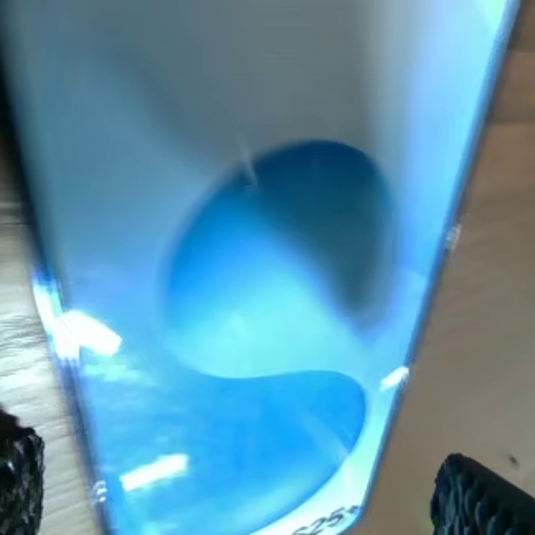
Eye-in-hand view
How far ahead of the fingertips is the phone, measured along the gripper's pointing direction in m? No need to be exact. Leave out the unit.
0.01

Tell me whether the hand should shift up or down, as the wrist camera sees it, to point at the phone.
up

